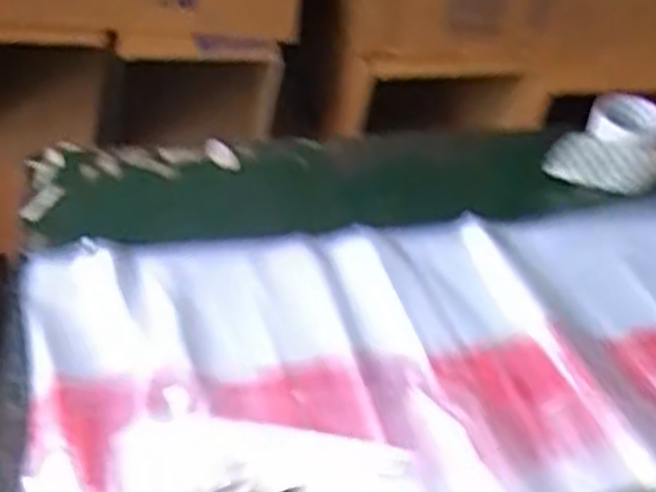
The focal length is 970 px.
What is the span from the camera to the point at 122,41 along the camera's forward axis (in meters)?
1.229

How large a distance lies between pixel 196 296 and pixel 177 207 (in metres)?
0.165

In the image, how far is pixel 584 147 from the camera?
1.023 m

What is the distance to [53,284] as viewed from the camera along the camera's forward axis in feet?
2.846

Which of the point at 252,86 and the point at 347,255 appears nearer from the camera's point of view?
the point at 347,255

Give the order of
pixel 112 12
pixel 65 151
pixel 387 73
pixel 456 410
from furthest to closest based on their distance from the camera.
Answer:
pixel 387 73 → pixel 112 12 → pixel 65 151 → pixel 456 410

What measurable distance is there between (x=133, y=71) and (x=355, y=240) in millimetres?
489

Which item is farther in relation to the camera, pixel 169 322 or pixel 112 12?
pixel 112 12

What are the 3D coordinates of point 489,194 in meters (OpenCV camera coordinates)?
(0.181, -0.058, 1.097)

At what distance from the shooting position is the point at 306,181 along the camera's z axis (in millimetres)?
1050

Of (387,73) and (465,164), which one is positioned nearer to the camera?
(465,164)

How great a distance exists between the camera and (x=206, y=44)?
49.95 inches

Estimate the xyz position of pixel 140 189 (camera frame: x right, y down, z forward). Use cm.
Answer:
(-19.7, -6.0, 101.2)

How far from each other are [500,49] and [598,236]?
0.395 metres

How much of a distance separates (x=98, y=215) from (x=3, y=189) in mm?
501

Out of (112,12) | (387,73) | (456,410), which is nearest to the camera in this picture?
(456,410)

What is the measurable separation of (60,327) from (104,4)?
0.503 m

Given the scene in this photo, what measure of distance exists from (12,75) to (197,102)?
0.260 m

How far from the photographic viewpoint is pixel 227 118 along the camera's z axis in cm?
142.2

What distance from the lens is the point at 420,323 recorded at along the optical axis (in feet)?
3.091

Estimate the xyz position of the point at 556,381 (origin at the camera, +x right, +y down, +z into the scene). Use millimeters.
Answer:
(194, 115, 833)

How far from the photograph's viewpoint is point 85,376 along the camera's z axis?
80.4cm

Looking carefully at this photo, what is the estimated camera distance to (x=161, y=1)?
119.6 centimetres
